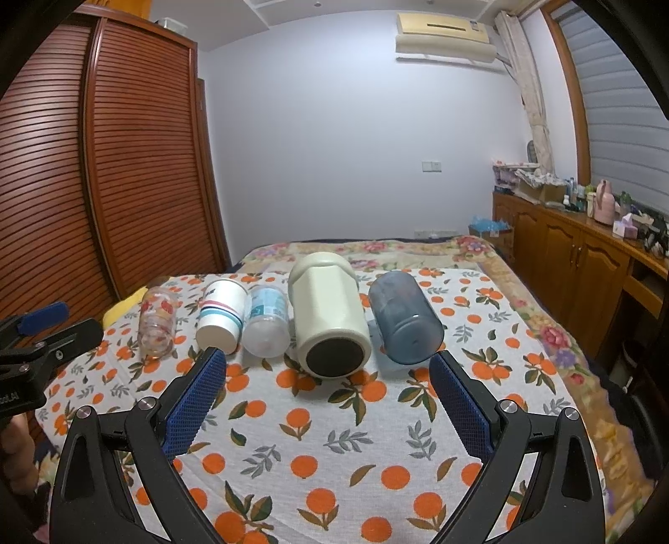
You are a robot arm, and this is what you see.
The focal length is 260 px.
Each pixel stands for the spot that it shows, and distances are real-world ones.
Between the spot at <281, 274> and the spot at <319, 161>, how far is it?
Approx. 181.1 centimeters.
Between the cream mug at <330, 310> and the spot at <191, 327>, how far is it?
Approx. 24.4 centimeters.
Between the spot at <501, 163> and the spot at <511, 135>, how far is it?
Approx. 32.0 centimeters.
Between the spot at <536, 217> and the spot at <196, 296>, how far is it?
Approx. 186.2 centimeters.
